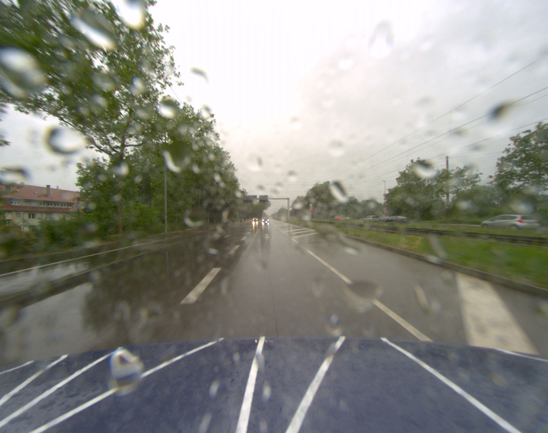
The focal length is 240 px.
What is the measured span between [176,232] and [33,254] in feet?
44.4

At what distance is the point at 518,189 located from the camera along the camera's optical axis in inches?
1129

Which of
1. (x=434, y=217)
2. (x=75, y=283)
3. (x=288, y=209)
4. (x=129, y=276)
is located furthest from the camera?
(x=288, y=209)

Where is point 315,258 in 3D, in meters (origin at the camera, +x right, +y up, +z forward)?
(1.54, -1.59, 9.08)

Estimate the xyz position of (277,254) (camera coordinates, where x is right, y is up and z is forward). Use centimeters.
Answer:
(12, -163, 1001)

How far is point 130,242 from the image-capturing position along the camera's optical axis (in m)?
14.8

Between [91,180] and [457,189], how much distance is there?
153 ft

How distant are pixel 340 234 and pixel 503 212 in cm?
2965

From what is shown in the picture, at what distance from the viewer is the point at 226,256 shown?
10.1 metres

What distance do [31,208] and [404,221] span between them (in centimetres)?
7358

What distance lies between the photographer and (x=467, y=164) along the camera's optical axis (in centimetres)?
3702

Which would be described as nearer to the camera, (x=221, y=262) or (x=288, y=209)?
(x=221, y=262)

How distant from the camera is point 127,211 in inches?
634

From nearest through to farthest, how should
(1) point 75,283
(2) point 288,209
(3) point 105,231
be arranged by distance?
1. (1) point 75,283
2. (3) point 105,231
3. (2) point 288,209

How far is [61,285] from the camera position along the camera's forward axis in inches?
220

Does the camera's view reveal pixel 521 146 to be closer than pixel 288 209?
Yes

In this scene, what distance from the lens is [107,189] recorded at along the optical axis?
16.4 m

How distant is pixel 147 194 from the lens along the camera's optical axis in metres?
37.4

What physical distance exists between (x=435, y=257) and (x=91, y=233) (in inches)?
617

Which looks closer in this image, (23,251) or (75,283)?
(75,283)

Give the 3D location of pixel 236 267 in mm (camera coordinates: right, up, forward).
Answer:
(-1291, -1691, 7813)

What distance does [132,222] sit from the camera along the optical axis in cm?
1965

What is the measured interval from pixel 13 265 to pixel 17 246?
802mm
